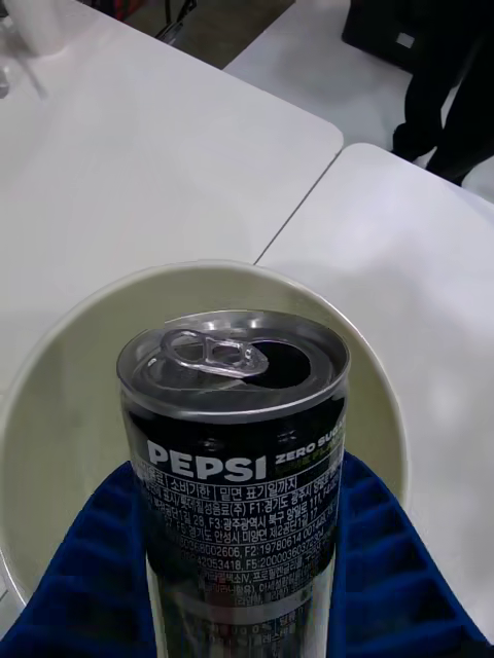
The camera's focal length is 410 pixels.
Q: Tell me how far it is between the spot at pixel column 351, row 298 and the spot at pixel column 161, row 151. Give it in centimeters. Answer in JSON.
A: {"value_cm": 34.1}
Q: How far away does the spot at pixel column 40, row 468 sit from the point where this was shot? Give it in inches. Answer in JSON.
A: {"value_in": 8.8}
